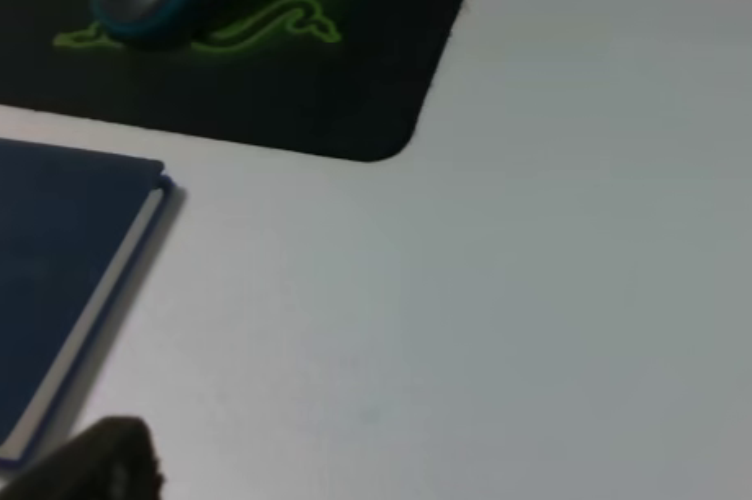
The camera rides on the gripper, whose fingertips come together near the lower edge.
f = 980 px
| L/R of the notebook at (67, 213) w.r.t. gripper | Left. |
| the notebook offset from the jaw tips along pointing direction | 32 centimetres. |
